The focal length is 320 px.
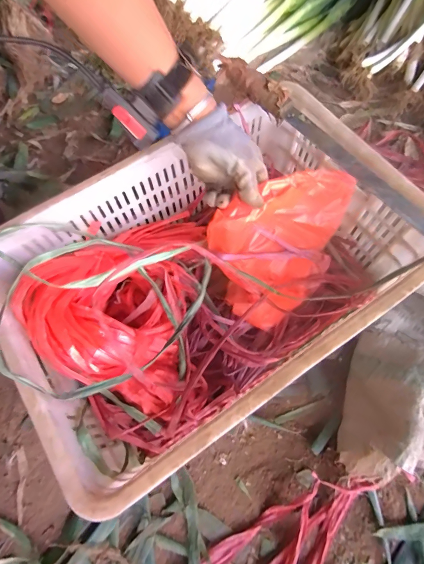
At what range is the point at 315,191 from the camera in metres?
0.44

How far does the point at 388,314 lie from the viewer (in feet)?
1.91

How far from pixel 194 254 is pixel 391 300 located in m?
0.27

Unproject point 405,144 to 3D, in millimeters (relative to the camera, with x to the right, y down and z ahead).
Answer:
(489, -348, 800)

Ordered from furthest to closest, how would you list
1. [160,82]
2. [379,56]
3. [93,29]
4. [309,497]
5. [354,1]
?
[354,1] > [379,56] > [309,497] > [160,82] > [93,29]

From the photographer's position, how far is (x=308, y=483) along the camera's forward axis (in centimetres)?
54.5

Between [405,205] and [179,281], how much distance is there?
31.6 cm

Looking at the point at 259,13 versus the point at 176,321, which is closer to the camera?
the point at 176,321

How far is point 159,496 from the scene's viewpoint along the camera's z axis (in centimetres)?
54.4

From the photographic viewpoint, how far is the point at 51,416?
32.6cm

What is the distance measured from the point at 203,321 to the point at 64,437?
25.6 cm

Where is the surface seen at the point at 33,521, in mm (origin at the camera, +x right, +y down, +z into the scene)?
(-299, 401, 530)

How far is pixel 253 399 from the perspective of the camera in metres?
0.32

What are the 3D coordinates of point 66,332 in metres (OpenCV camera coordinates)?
(-0.175, 0.060, 0.381)

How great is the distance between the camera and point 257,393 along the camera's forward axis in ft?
1.06

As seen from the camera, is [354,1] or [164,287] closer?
[164,287]

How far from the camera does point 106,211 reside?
0.47m

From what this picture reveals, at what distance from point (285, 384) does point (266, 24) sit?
46.47 inches

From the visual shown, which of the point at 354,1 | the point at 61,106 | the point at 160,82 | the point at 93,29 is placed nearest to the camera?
the point at 93,29

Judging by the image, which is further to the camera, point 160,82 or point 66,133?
point 66,133

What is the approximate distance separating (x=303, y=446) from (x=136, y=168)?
21.45 inches

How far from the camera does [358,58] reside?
85.9cm

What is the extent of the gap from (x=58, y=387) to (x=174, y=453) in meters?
0.17
